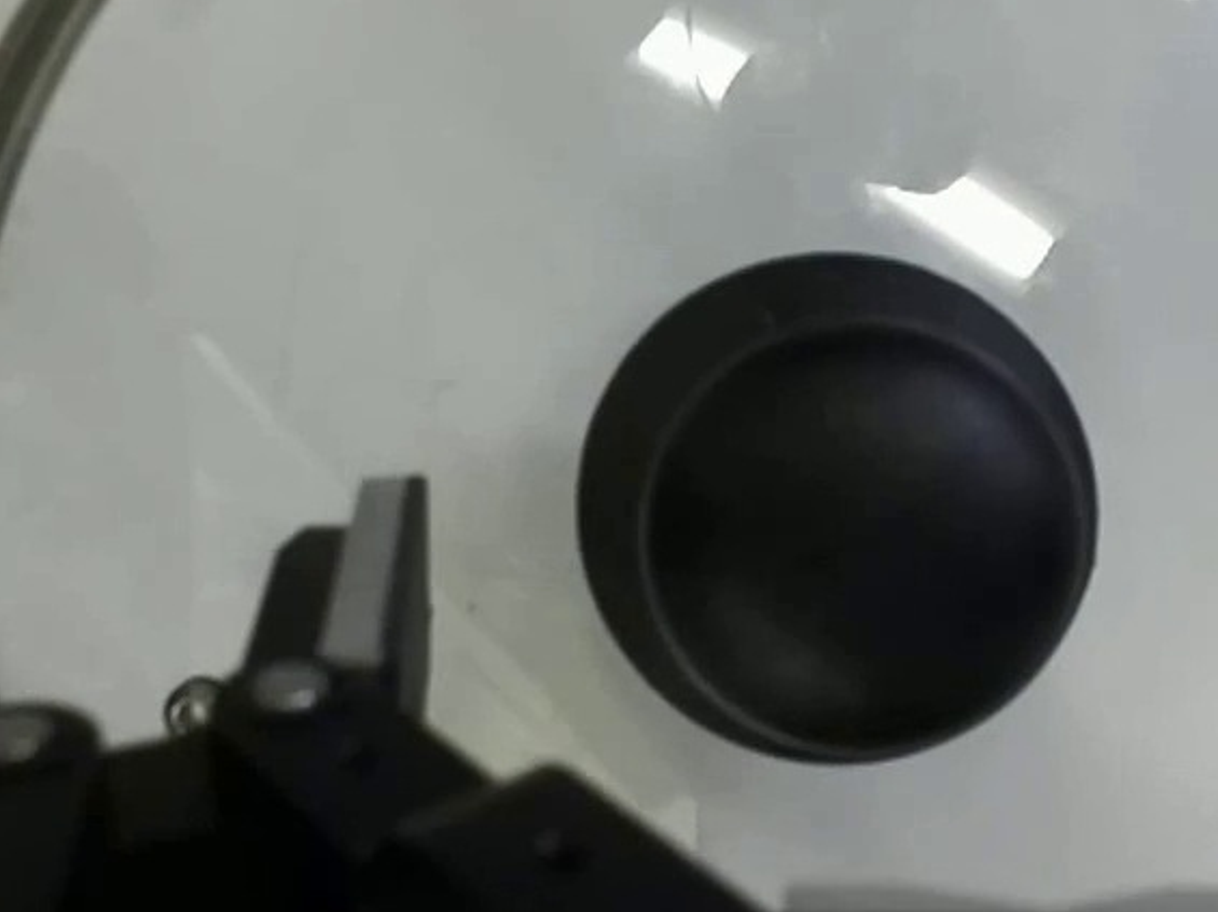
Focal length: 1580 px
Operator: Give the depth of the black knob relative to the camera. Report lengths in centimetres.
Robot: 17.9
Operator: For my lab report, what is the width of the black knob? Report lengths in centimetres.
Robot: 6.1
